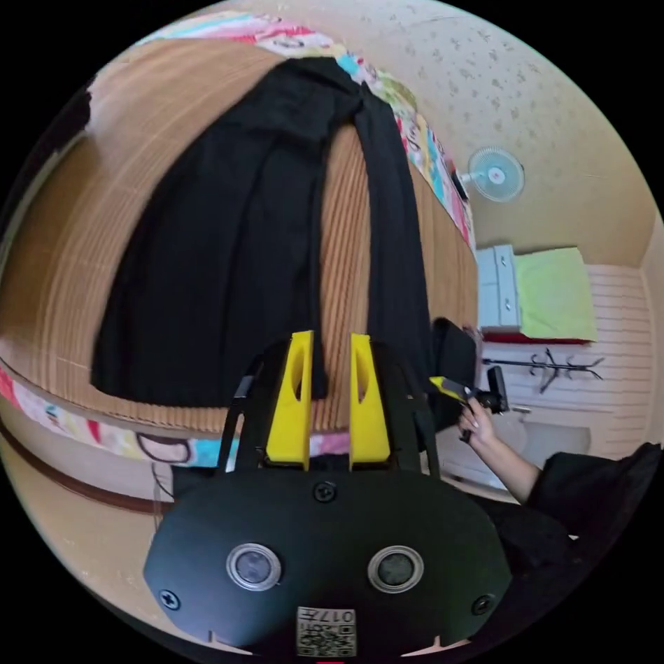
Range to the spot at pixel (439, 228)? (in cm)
Approx. 70.8 centimeters.
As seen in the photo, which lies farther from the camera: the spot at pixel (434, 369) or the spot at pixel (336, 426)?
The spot at pixel (434, 369).
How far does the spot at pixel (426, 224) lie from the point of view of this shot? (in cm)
Approx. 63.3 centimeters.
